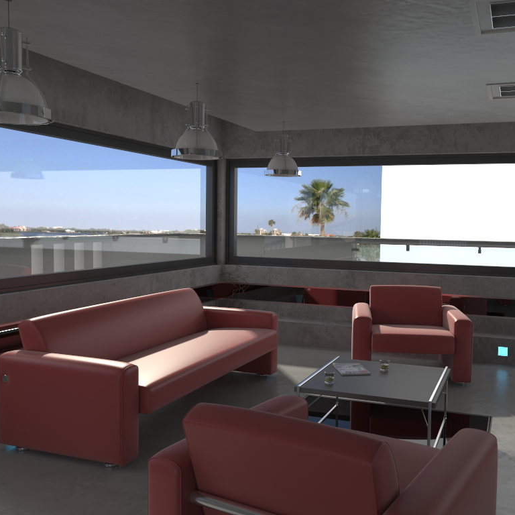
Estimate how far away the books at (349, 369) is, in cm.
476.1
